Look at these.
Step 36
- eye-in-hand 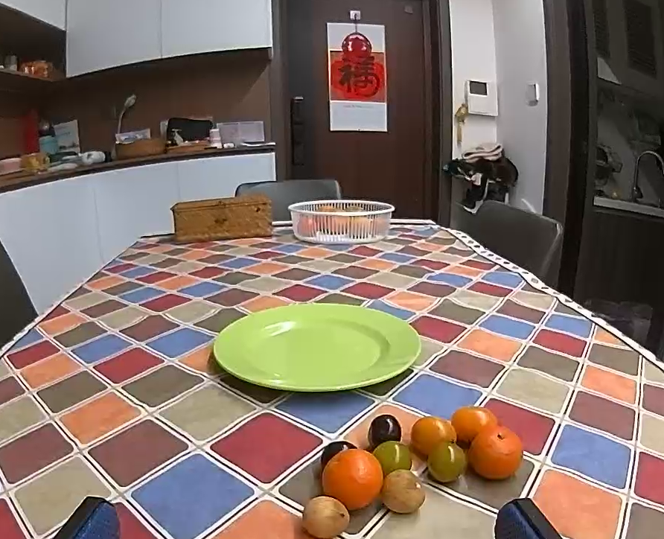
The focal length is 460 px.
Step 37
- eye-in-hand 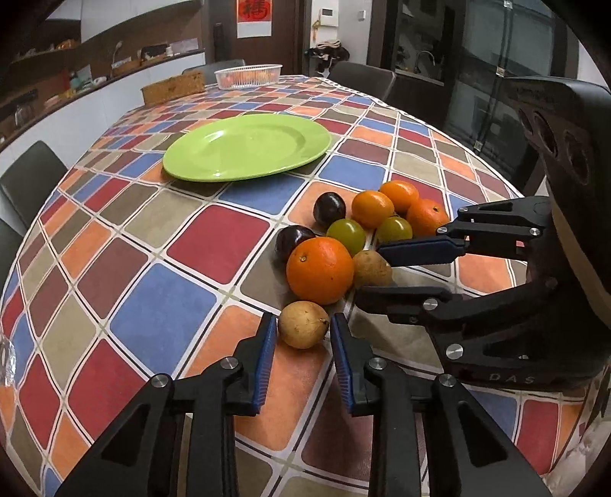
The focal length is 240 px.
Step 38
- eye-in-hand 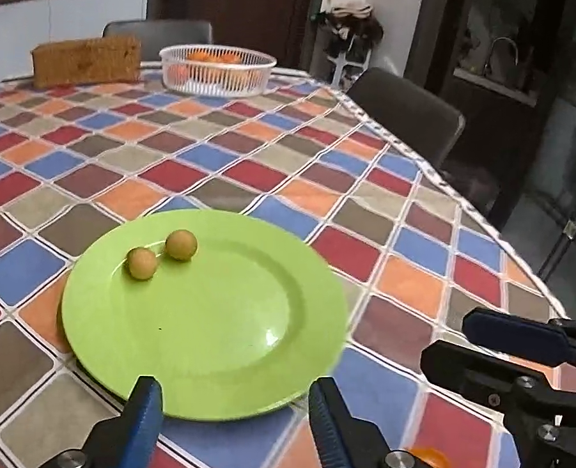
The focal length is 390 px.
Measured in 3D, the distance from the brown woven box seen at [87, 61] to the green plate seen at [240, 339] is 78.9 cm.
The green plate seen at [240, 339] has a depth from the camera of 28.3 cm.
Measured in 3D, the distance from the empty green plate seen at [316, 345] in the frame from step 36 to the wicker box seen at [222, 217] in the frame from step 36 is 73.1 cm.
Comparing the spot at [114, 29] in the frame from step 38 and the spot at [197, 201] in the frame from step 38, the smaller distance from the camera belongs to the spot at [197, 201] in the frame from step 38.
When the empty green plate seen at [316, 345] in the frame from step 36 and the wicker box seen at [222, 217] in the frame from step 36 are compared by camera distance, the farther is the wicker box.
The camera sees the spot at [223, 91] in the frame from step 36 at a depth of 229.9 cm.
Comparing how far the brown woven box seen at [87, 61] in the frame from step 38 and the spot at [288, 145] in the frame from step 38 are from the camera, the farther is the brown woven box seen at [87, 61] in the frame from step 38.
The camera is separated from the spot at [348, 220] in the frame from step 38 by 46.7 cm.
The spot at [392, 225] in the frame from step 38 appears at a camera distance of 48.3 cm.
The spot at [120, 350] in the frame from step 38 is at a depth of 24.3 cm.
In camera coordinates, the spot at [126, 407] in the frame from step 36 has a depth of 39.1 cm.
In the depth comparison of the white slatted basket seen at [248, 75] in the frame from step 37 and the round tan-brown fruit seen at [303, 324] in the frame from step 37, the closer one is the round tan-brown fruit.
